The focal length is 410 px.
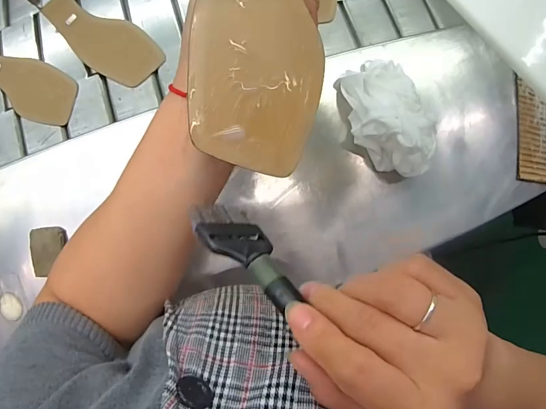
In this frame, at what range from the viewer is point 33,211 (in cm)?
40.4

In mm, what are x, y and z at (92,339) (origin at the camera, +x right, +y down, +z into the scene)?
(-119, 93, 245)

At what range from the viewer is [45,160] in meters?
0.408

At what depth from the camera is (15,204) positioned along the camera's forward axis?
40.6 cm

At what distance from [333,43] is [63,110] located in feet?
1.157

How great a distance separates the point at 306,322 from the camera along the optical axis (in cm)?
17.4

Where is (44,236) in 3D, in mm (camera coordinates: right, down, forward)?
(-248, 40, 398)

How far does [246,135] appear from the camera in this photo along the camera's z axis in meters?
0.208

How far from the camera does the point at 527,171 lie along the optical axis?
460 millimetres

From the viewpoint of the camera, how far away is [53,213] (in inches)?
15.96

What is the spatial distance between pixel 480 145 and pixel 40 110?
1.815ft

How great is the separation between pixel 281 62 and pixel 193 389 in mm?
175

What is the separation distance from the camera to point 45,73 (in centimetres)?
45.3

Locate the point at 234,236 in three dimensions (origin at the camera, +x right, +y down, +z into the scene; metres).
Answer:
(-0.020, 0.017, 0.211)

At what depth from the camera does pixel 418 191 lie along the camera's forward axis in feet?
1.468
